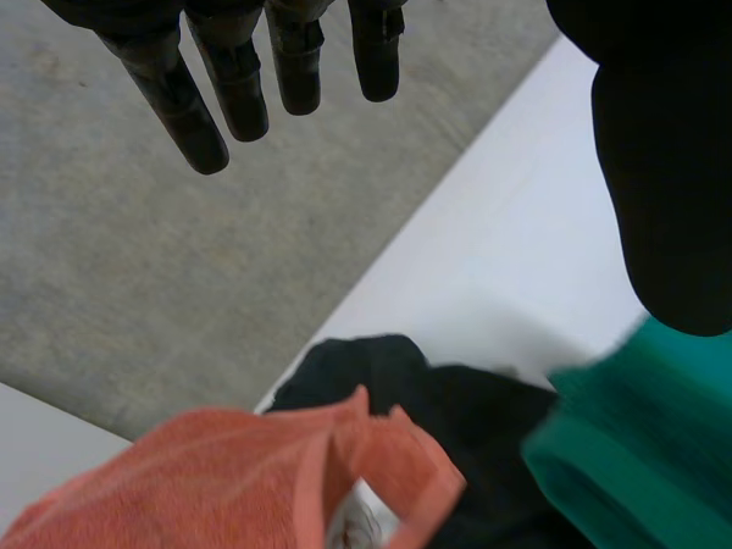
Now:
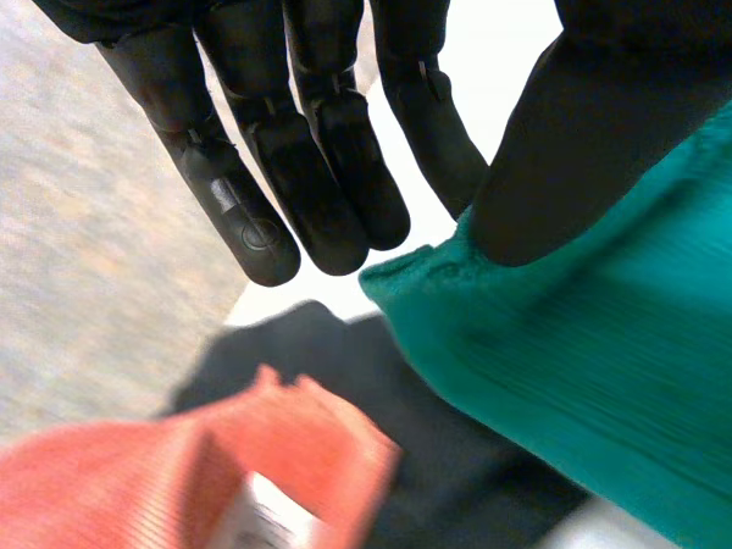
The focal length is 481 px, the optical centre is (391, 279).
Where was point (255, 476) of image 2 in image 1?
[361, 482]
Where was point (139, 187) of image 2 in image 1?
[267, 208]
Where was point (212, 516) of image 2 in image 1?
[331, 504]
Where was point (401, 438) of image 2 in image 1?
[472, 477]
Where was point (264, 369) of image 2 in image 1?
[361, 390]
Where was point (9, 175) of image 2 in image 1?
[173, 190]
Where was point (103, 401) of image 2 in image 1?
[213, 378]
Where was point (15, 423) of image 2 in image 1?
[148, 385]
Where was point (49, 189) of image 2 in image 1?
[200, 204]
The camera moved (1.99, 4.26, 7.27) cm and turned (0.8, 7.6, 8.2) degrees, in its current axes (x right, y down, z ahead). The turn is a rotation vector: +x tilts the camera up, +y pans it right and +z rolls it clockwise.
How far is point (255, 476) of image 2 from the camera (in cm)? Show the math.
In image 1: (361, 482)
Lens distortion: small
With the camera's turn undone = (361, 482) rotated by (-0.8, -7.6, -8.2) degrees = (326, 500)
Shift in x = 326 - 255 = 71 px
Pixels from centre = 326 - 391 = -65 px
Depth = (focal length * move right - pixels from centre * move ahead) / shift = (481 * 1.99 - (-65) * 7.27) / 71 = (957.19 - (-472.55)) / 71 = 1429.74 / 71 = 20.1 cm
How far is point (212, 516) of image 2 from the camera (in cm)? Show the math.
In image 1: (331, 504)
Lens distortion: small
With the camera's turn undone = (331, 504) rotated by (-0.8, -7.6, -8.2) degrees = (299, 528)
Shift in x = 299 - 212 = 87 px
Pixels from centre = 299 - 391 = -92 px
Depth = (focal length * move right - pixels from centre * move ahead) / shift = (481 * 1.99 - (-92) * 7.27) / 87 = (957.19 - (-668.84)) / 87 = 1626.03 / 87 = 18.7 cm
